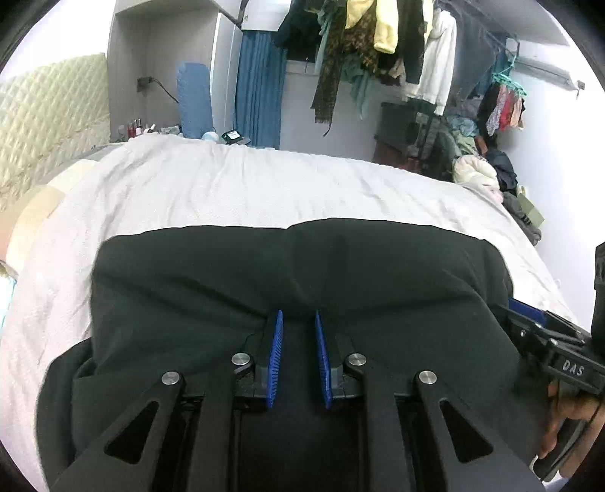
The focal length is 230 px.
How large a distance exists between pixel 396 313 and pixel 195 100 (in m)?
1.144

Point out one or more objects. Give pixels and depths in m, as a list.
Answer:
- white bed (264, 189): 0.552 m

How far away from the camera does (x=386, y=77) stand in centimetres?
143.2

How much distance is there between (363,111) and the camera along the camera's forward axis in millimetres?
1408

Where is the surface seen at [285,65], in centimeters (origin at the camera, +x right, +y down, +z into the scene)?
(-9.6, -157.1, 147.3)

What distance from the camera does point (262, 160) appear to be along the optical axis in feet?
2.253

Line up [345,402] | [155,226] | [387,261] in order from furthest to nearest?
[155,226]
[387,261]
[345,402]

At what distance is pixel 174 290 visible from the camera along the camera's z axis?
4.97 inches

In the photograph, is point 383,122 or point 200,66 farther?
point 383,122

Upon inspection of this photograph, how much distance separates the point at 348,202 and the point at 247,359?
0.525 metres

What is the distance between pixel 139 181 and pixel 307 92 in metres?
1.821

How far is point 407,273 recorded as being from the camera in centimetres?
14.2

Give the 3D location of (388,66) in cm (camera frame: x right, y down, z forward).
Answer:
(53.3, -109.5, 95.4)

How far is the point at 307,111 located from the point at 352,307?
85.70 inches

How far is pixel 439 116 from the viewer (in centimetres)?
152.1

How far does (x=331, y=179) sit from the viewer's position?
2.120ft

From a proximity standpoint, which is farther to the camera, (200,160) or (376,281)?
(200,160)

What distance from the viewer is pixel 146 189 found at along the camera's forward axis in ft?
1.571
